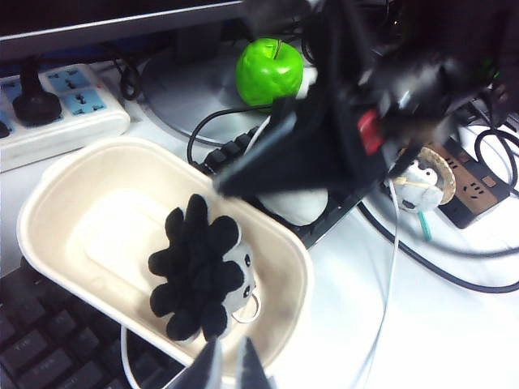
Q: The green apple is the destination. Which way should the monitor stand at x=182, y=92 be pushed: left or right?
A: Right
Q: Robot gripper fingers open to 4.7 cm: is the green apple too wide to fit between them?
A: Yep
